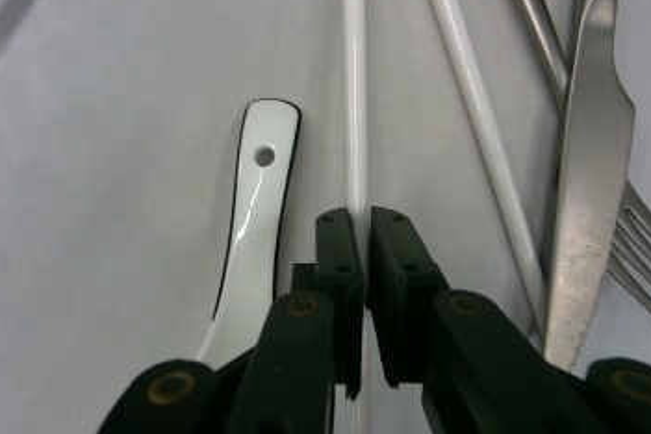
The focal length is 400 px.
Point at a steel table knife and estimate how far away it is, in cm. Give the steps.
Pixel: (599, 110)
Edge pixels: (561, 177), (624, 184)
Size in pixels = √((624 - 561)² + (184 - 177)²) = 63 px
Real size ≈ 1.9 cm
Depth = focal length · real size / size in pixels = 400 · 1.9 / 63 = 12.1 cm
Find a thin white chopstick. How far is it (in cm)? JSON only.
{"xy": [507, 204], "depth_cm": 13.0}
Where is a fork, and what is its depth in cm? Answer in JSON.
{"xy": [642, 232], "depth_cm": 12.9}
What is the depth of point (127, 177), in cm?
12.7
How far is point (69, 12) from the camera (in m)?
0.13
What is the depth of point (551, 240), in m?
0.13
